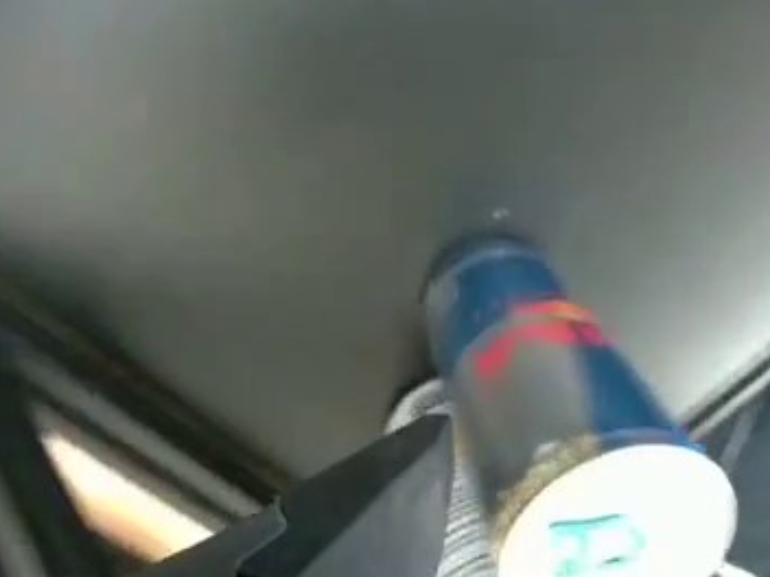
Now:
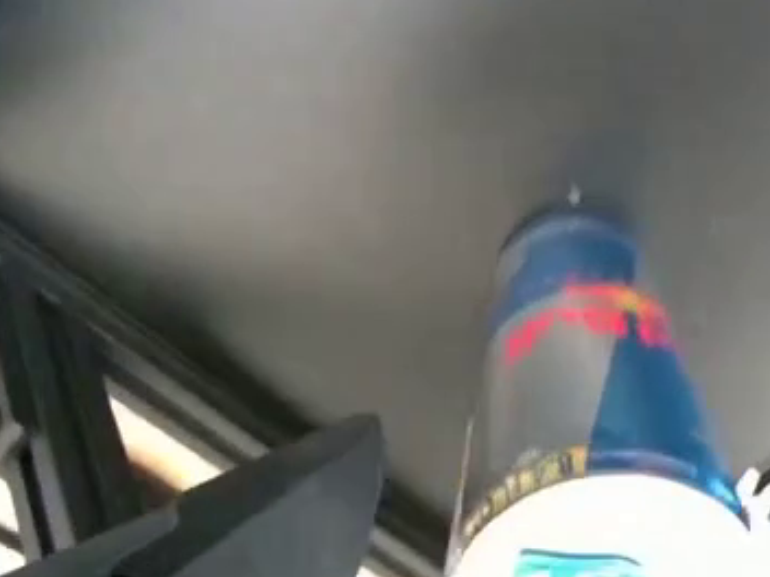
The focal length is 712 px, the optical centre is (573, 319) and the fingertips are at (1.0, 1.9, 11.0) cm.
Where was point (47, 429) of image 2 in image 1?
out of view
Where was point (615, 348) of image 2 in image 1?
[576, 352]
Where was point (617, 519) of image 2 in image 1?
[619, 488]
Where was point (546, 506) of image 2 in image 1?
[570, 485]
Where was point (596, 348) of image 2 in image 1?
[562, 355]
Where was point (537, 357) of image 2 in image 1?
[516, 369]
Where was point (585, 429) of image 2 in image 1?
[581, 420]
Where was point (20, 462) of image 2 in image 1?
out of view
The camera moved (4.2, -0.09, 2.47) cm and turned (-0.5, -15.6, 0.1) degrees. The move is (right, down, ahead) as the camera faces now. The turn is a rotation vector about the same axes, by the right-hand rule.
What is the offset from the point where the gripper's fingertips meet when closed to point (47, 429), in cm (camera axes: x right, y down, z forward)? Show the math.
Same point in image 1: out of view, so can't triangulate
Depth ≈ 18.2 cm
Right of the camera ≈ -13.7 cm
Down from the camera ≈ 2.9 cm
From the fingertips = (right, down, depth) − fingertips = (-13.7, 2.9, 18.2) − (1.0, 1.9, 11.0) = (-14.7, 1.0, 7.2) cm
Between the fingers? no
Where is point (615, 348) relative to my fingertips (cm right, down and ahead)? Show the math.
Same point in image 1: (576, 352)
Lens distortion: small
With the camera's turn undone = (576, 352) rotated by (0.5, 15.6, -0.1) degrees = (775, 347)
Parallax in x = 775 − 615 = 160 px
Pixels from centre = 775 − 573 = 202 px
Depth = (focal length × move right − pixels from centre × move ahead) / parallax = (712 × 4.2 − 202 × 2.47) / 160 = (2990.4 − 498.94) / 160 = 2491.46 / 160 = 15.6 cm
Right of the camera = (x − centre x) × depth / focal length = (615 − 573) × 15.6 / 712 = 0.9 cm
Down from the camera = (y − centre y) × depth / focal length = (348 − 319) × 15.6 / 712 = 0.6 cm
From the fingertips = (right, down, depth) − fingertips = (0.9, 0.6, 15.6) − (1.0, 1.9, 11.0) = (-0.1, -1.3, 4.6) cm
Between the fingers? no
